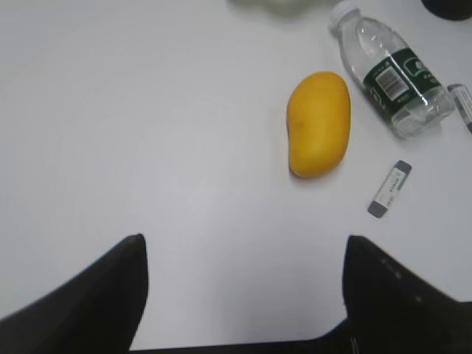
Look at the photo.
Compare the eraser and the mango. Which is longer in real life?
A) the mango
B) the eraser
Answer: A) the mango
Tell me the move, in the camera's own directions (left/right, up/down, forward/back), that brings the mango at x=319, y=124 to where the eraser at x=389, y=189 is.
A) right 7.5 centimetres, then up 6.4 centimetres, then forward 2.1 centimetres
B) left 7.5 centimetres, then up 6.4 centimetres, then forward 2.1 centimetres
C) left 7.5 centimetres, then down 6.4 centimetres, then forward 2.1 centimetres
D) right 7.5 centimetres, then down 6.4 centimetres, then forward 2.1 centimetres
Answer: D) right 7.5 centimetres, then down 6.4 centimetres, then forward 2.1 centimetres
